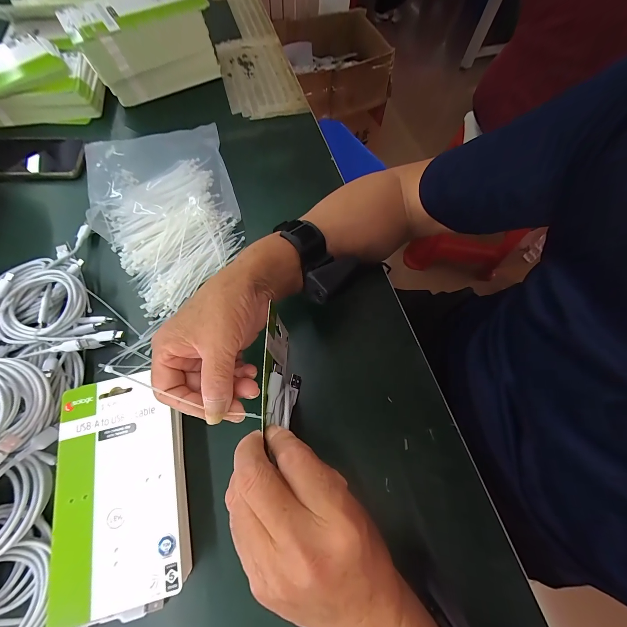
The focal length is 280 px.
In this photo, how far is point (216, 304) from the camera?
22.1cm

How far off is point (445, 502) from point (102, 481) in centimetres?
31.4

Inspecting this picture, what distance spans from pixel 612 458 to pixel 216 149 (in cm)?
53.0

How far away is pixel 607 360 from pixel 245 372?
25.2 centimetres

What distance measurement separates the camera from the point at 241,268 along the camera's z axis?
24.2cm

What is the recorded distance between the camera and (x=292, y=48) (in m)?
0.94

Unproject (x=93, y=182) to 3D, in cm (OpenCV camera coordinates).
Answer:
(-29.2, -17.3, 36.8)

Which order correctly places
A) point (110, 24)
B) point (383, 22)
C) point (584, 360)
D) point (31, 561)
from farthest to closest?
point (383, 22) > point (110, 24) > point (31, 561) > point (584, 360)

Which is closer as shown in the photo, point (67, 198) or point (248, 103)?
point (67, 198)

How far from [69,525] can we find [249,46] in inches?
29.07

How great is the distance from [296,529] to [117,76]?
591 millimetres

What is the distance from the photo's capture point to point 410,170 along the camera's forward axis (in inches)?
13.31

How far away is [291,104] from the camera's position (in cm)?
47.6

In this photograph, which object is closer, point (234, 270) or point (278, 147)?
point (234, 270)

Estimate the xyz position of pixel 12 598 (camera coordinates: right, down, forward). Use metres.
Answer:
(-0.247, 0.233, 0.228)

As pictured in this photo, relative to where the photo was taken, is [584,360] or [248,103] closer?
[584,360]

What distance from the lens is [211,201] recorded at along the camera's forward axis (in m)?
0.38

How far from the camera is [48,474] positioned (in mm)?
263

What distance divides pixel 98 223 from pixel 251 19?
550 millimetres

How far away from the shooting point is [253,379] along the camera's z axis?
9.63 inches

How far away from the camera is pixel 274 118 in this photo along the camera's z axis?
45.7cm

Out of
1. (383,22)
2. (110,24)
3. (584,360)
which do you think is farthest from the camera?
(383,22)

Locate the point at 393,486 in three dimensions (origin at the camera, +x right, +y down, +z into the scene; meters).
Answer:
(0.079, 0.172, 0.283)
